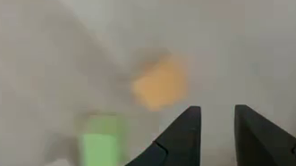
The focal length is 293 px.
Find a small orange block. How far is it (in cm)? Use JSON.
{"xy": [159, 84], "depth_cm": 22.0}
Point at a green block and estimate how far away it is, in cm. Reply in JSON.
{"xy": [100, 152], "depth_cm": 25.3}
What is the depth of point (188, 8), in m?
0.224
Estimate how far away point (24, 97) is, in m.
0.265
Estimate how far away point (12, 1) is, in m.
0.228
